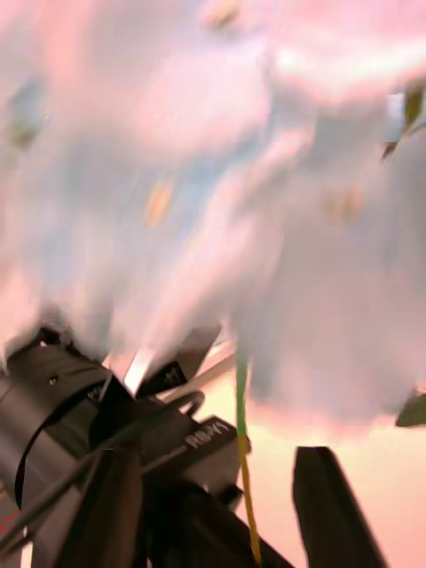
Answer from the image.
1. which is nearer, pixel (188, 477) or pixel (127, 411)
pixel (188, 477)
2. i need the depth for pixel (209, 455)
(Unit: m)
0.157
3. What's the additional depth of pixel (389, 474) compared with pixel (160, 427) in m?
0.217
4. Please estimate how far pixel (389, 474) lies from pixel (190, 439). (Unit: m)
0.333
5. Pixel (127, 411) and pixel (188, 477): distance in m?
0.047
